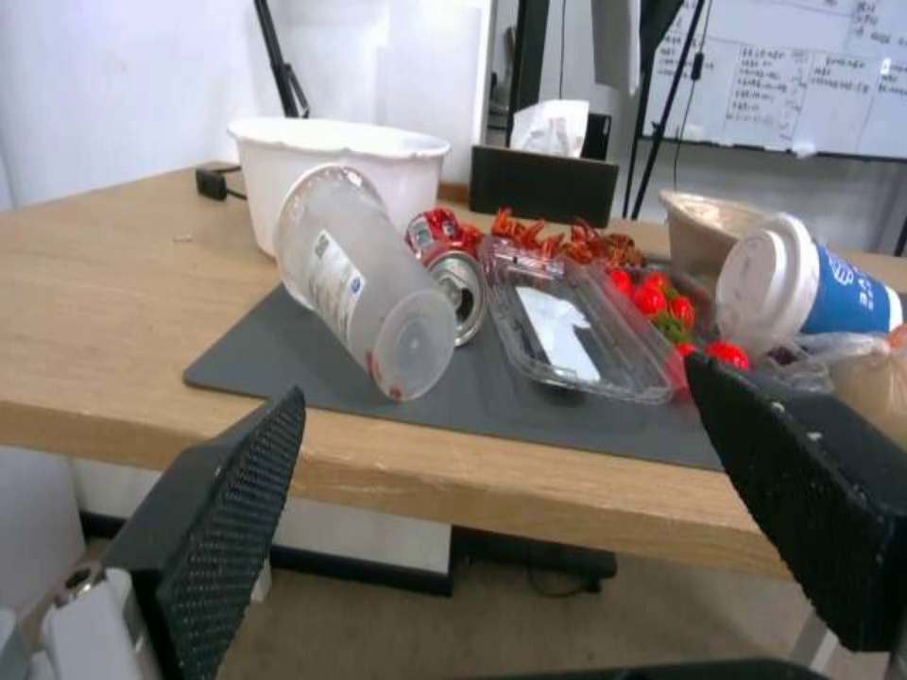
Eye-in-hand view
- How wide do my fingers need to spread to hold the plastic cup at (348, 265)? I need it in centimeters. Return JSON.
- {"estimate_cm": 6.6}
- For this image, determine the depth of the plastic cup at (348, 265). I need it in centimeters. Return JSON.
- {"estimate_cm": 26.4}
